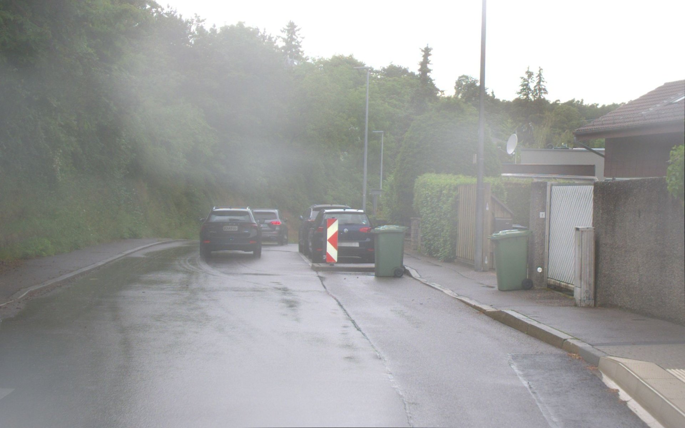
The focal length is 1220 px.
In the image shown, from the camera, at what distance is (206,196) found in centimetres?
7704

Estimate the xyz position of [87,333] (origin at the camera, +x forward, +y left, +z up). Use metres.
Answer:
(14.19, 2.93, -1.43)

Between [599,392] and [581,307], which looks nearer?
[599,392]

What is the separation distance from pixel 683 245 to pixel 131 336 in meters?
6.59

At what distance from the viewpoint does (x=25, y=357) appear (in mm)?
11643

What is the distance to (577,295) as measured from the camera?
20.0m

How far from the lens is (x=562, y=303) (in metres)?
18.6

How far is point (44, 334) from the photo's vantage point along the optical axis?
1414 cm

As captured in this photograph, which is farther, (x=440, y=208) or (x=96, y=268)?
(x=440, y=208)

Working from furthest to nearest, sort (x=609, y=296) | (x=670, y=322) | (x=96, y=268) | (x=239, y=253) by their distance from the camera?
(x=239, y=253) → (x=96, y=268) → (x=609, y=296) → (x=670, y=322)

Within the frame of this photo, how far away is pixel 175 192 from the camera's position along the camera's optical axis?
222ft

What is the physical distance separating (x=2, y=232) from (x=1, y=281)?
35cm

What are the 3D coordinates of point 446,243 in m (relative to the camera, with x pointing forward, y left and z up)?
(31.40, -2.72, -0.85)

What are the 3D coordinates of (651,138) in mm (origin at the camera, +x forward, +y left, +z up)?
(40534, -10322, 2343)

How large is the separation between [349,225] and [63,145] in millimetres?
10367

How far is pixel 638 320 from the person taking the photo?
15.0 metres

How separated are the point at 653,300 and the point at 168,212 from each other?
4723 centimetres

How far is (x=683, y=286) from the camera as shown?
14.6 metres

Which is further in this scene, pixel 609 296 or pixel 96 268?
pixel 96 268

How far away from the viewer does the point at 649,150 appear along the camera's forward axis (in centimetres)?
4071

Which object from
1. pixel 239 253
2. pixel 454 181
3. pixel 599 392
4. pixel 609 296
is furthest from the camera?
pixel 454 181

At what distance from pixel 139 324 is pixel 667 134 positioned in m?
27.6

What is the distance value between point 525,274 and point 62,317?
8979 mm
